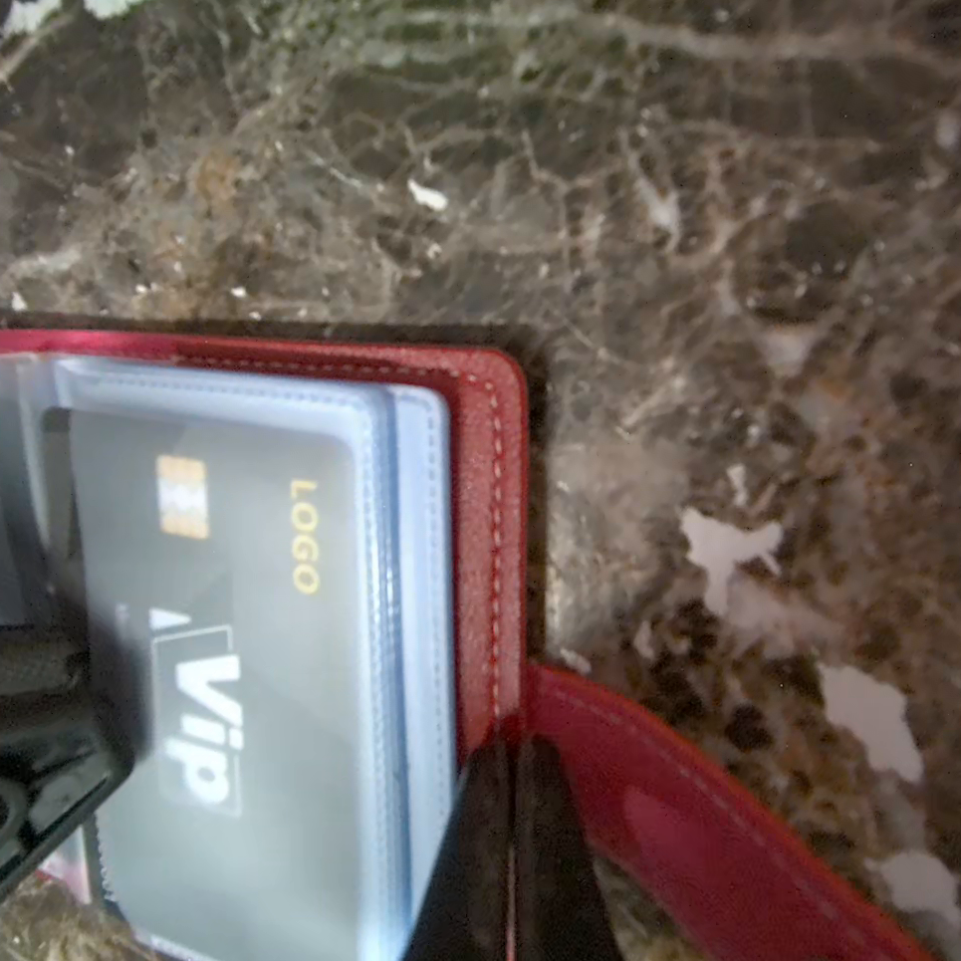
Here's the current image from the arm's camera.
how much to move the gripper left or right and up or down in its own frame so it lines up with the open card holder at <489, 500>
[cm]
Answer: left: 0.1 centimeters / up: 3.5 centimeters
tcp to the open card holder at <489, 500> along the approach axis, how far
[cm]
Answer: 1.2 centimeters
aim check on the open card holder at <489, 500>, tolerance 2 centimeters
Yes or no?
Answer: no
